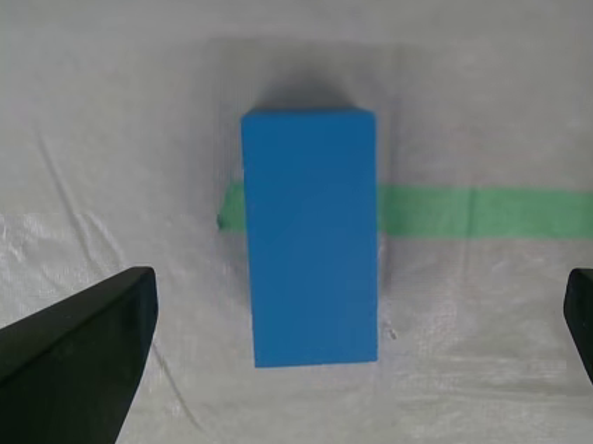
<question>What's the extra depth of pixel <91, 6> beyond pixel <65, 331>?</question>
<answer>Close to 0.109 m.</answer>
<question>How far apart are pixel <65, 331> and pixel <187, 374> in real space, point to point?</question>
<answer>About 0.151 m apart.</answer>
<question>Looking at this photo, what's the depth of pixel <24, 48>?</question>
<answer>About 0.188 m from the camera.</answer>
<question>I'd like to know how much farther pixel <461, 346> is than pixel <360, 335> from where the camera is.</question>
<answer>Looks like 0.046 m.</answer>
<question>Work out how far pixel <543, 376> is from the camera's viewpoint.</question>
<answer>Estimated at 0.227 m.</answer>
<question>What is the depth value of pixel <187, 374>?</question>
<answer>0.221 m.</answer>
